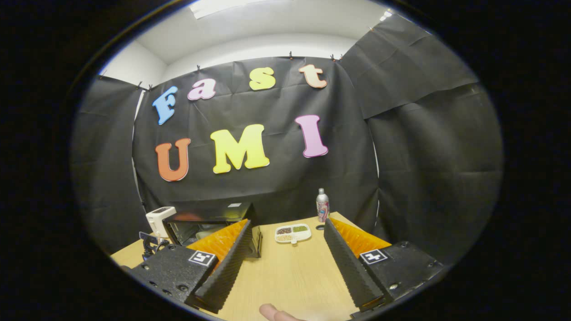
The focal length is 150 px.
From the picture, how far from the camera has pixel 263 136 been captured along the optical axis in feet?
2.818

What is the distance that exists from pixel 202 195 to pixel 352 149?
1015 millimetres

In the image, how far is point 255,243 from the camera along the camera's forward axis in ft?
1.383

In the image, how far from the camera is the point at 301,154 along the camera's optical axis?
86.1 cm

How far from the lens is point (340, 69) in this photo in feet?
3.107

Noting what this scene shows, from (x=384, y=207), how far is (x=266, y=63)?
59.32 inches

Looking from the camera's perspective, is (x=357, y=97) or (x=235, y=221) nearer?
(x=235, y=221)

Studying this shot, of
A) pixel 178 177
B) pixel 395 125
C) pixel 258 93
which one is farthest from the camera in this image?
pixel 258 93

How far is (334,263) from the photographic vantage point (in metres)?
0.323

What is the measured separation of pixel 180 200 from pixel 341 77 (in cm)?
156.9

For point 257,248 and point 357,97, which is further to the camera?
point 357,97

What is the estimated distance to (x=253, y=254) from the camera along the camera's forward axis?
1.286ft

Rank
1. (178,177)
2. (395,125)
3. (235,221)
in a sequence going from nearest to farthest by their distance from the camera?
1. (235,221)
2. (395,125)
3. (178,177)

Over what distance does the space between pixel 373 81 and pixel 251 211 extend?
3.658ft

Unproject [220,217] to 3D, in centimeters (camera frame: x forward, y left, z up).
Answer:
(42.5, 21.9, -21.6)

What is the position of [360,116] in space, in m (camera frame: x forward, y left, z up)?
(0.903, -0.537, 0.357)

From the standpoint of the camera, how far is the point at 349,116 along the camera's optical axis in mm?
906

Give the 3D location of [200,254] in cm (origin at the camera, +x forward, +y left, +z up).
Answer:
(6.2, 5.5, -6.8)

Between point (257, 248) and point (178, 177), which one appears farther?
point (178, 177)

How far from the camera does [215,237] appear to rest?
9.9cm

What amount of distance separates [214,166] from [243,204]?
1.244 ft

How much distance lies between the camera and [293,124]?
0.883 meters

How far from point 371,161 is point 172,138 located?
1.368 metres
